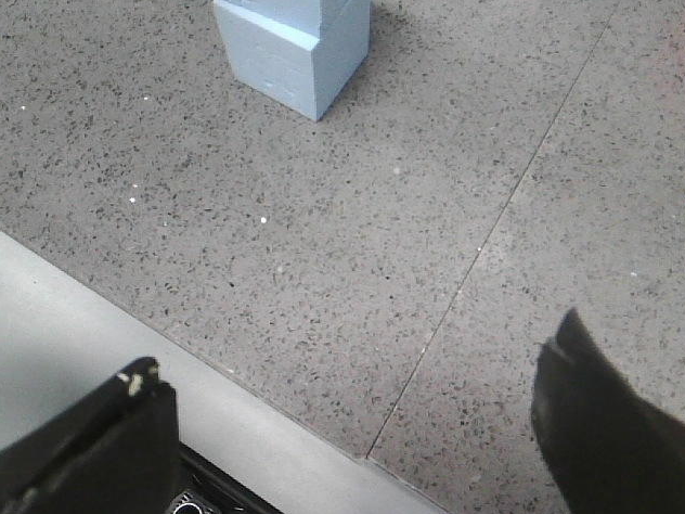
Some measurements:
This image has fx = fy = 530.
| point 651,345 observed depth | 26.6 centimeters |
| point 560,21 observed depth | 33.8 centimeters |
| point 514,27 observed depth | 33.6 centimeters |
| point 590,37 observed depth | 33.4 centimeters |
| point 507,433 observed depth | 25.2 centimeters |
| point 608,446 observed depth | 8.7 centimeters |
